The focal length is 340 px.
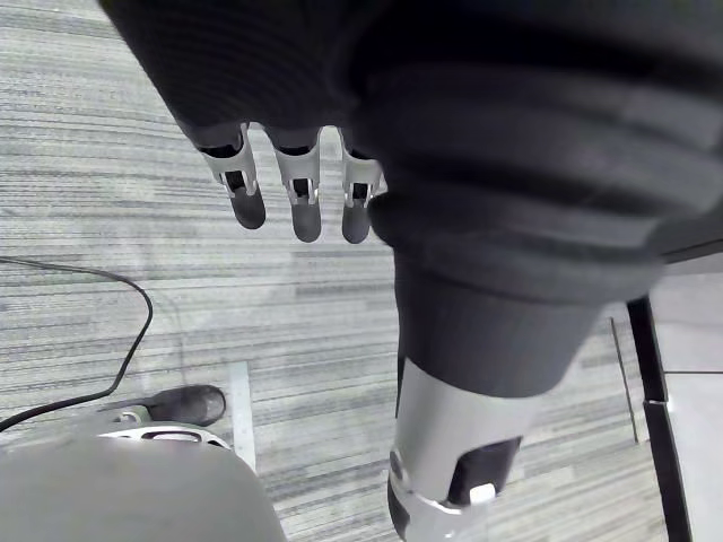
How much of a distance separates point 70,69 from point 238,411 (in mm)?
605

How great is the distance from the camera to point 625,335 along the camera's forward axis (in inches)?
38.05

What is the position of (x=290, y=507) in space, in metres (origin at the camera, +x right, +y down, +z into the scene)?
(-0.127, 0.370, 0.561)

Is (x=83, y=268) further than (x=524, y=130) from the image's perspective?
Yes

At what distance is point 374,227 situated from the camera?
0.06 m

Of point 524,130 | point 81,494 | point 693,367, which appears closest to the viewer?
point 524,130

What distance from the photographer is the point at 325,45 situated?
0.163 feet

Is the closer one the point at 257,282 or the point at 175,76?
the point at 175,76

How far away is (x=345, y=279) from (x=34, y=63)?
1.939ft

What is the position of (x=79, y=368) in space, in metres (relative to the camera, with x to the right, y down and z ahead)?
(-0.412, 0.124, 0.487)

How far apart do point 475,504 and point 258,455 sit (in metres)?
0.57

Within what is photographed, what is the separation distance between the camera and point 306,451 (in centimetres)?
57.6

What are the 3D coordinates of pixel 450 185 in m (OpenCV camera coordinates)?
(0.012, -0.014, 0.049)

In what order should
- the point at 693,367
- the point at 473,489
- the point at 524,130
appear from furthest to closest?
1. the point at 693,367
2. the point at 473,489
3. the point at 524,130

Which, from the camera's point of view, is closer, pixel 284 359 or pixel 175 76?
pixel 175 76

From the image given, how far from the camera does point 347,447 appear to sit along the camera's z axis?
0.60 metres

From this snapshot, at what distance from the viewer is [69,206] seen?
0.51m

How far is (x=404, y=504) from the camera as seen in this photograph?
0.268ft

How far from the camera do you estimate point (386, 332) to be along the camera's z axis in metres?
0.65

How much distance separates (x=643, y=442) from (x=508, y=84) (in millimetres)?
1237

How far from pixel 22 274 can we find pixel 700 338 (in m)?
1.36

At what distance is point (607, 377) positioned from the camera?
2.957 ft

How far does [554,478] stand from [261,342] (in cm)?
72.3
